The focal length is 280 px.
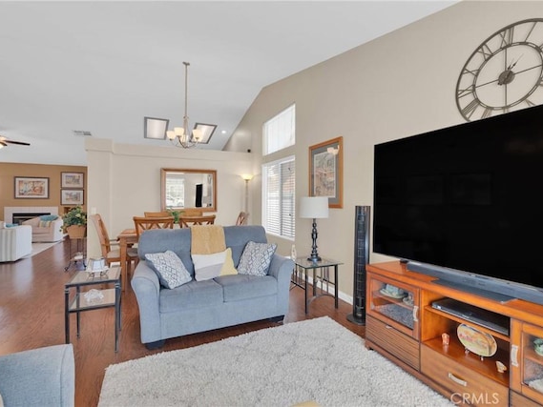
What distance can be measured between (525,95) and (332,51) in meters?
2.21

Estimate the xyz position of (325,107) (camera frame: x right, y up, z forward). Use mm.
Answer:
(753, 1323, 3852)

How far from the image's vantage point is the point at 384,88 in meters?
2.93

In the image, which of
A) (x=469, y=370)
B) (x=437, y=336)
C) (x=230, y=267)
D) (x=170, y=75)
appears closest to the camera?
(x=469, y=370)

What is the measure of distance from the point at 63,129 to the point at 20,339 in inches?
243

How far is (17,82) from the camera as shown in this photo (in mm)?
4851

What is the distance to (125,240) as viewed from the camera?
13.0ft

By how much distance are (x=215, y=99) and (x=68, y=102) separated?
280 cm

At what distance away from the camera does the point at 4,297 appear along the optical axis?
3681 millimetres

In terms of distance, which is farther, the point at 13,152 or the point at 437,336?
the point at 13,152

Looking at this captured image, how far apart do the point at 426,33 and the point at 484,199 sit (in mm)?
1707

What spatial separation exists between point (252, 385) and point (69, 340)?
168 cm

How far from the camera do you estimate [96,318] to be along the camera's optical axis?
3060 millimetres

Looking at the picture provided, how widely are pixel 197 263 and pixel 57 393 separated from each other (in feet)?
6.23

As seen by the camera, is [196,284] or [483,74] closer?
[483,74]

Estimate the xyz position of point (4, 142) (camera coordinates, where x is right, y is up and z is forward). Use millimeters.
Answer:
(-6010, 1375, 6587)

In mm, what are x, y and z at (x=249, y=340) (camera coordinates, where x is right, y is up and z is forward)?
(-191, -1223, 2518)

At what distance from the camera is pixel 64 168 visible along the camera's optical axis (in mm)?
11130

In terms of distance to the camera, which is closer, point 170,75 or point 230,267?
point 230,267

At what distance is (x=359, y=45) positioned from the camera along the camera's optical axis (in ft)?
10.5

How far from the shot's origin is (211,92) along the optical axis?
5.50m

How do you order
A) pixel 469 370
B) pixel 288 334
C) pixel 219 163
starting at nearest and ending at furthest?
pixel 469 370
pixel 288 334
pixel 219 163

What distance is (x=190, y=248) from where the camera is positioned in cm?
316
